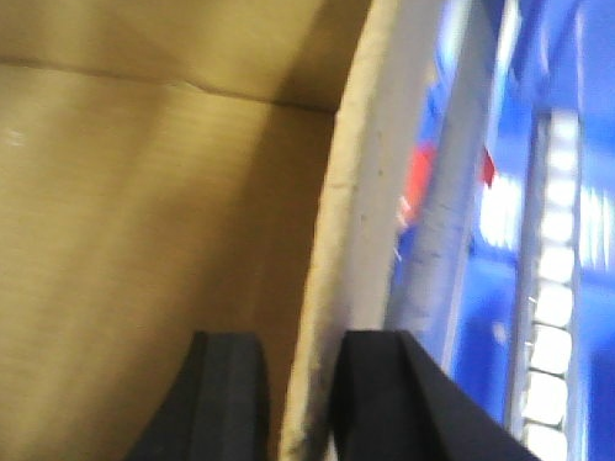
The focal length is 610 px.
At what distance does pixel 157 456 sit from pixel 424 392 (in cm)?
3.9

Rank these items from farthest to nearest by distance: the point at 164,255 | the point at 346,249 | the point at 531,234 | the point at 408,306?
the point at 531,234, the point at 408,306, the point at 164,255, the point at 346,249

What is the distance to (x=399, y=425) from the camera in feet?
0.29

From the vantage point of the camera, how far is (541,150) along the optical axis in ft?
1.74

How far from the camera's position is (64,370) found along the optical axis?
0.28 metres

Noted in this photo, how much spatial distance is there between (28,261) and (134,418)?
10.4 centimetres

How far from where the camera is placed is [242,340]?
105 mm

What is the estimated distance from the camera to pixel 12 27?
13.69 inches

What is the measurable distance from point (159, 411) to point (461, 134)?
405 millimetres

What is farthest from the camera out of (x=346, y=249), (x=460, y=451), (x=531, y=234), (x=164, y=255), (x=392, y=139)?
(x=531, y=234)

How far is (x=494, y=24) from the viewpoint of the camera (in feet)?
1.59

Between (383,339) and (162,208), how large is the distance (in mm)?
236

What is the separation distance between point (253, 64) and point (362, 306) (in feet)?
0.70

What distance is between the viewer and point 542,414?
40.7cm

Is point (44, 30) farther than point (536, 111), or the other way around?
point (536, 111)

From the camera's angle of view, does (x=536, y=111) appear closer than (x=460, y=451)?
No

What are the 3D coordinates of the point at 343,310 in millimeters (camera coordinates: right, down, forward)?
(7, 15, 114)

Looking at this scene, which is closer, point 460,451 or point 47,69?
point 460,451

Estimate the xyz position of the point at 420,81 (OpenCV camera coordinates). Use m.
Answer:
(0.041, -0.053, 0.219)

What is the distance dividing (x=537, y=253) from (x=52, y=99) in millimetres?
361

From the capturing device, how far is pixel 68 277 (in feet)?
1.01

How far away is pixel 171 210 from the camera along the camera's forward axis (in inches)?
12.74

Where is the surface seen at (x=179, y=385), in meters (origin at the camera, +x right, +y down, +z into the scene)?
(-0.020, 0.024, 0.095)
